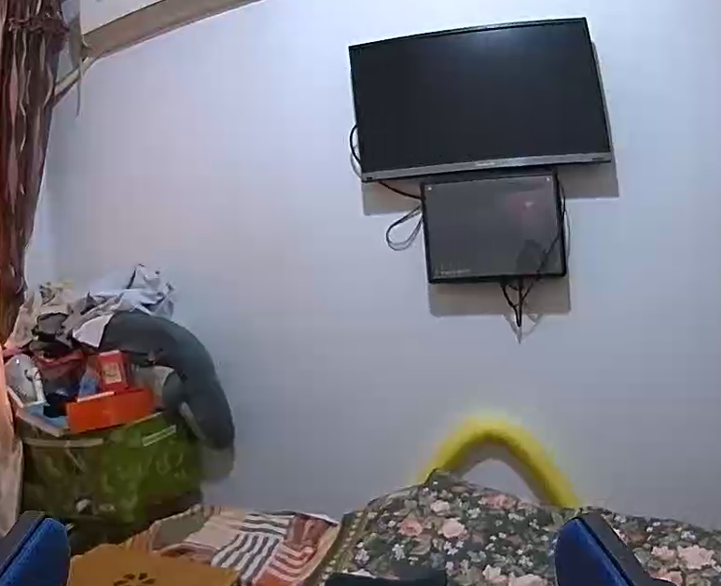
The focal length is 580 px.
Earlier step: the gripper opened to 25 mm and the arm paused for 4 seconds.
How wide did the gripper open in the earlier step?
The gripper opened to 25 mm.

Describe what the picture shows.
A room with a dark screen and a smaller panel mounted on a pale wall, a cluttered pile on a green container at the left, and patterned fabrics with a yellow arched object along the bottom.

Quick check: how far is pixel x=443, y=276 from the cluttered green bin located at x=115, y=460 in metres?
about 1.08 m

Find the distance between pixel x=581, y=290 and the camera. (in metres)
about 1.55 m

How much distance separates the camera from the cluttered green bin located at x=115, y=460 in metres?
about 1.49 m

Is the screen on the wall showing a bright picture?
No, it's dark.

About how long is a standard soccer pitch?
A standard soccer pitch is about 105 meters long.

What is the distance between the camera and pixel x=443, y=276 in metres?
about 1.60 m

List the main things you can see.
Wall-mounted screen, dark panel, cables, curtain, piled-up green container, orange box, floral fabric, striped fabric, yellow curved object

